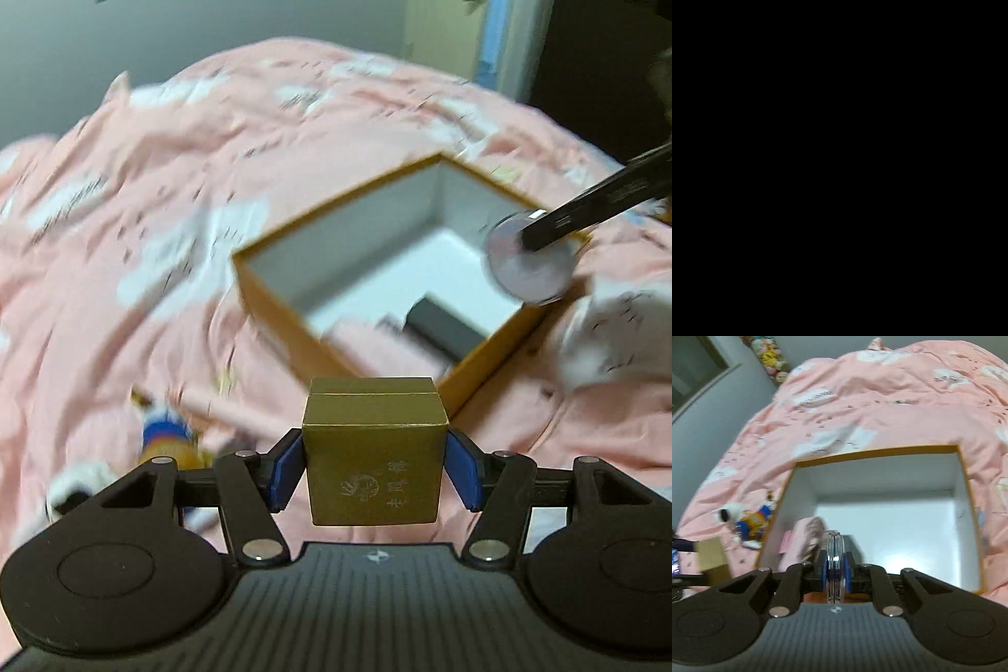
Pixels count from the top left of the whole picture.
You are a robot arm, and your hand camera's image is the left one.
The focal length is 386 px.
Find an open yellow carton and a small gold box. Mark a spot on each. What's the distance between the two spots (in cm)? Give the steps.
Open yellow carton: at (272, 304), depth ≈ 30.3 cm
Small gold box: at (374, 457), depth ≈ 13.4 cm
Offset in the image plane ≈ 10.9 cm
Depth offset = 30.3 - 13.4 = 16.9 cm
Straight-line distance = √(offset in the image plane² + depth offset²) = √(10.9² + 16.9²) = 20.1 cm
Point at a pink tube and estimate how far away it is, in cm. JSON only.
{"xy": [241, 414], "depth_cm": 34.7}
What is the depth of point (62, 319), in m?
0.382
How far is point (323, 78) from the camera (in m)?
0.873
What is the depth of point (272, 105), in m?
0.700
